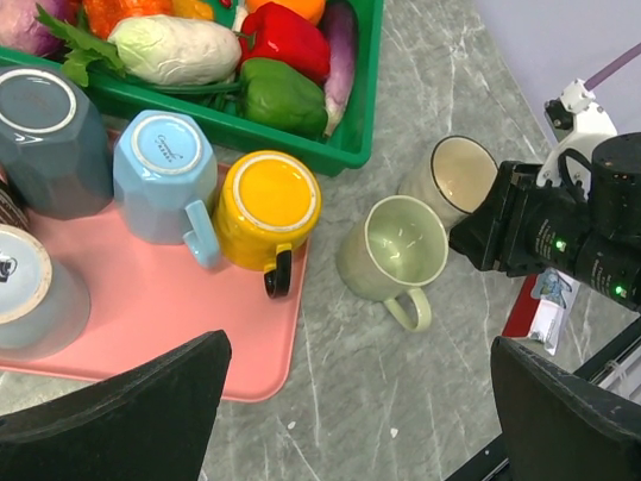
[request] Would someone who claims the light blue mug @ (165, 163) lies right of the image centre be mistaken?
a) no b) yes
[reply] b
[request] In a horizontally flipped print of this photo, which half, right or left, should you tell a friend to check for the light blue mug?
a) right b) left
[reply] a
